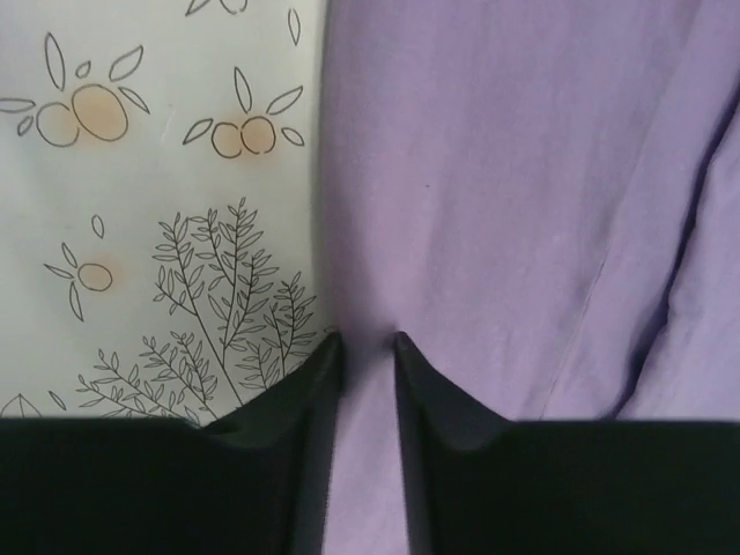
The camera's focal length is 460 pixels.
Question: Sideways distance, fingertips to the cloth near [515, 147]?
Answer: Measured sideways from the fingers, the position of the cloth near [515, 147] is 4.6 centimeters right.

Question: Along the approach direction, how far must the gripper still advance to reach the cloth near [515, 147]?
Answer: The axial distance from the jaws to the cloth near [515, 147] is 4.2 centimeters.

